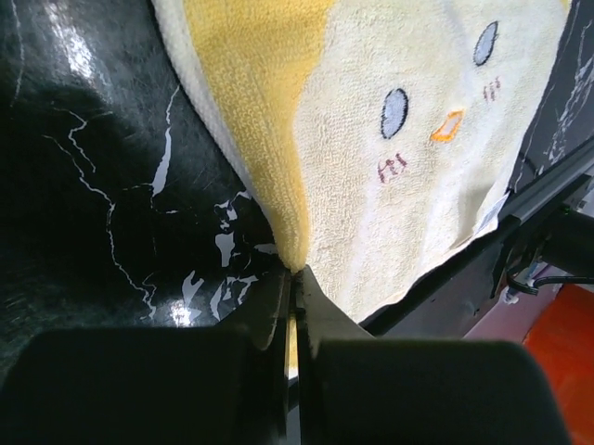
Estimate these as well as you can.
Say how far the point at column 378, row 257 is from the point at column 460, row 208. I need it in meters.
Around 0.081 m.
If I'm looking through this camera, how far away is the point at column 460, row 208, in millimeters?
About 237 mm from the camera.
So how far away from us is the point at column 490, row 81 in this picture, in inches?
About 7.5 in.
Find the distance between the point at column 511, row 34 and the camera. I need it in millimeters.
It's about 185 mm away.
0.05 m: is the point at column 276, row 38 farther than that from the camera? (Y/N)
Y
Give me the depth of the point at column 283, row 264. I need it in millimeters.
Close to 137 mm.
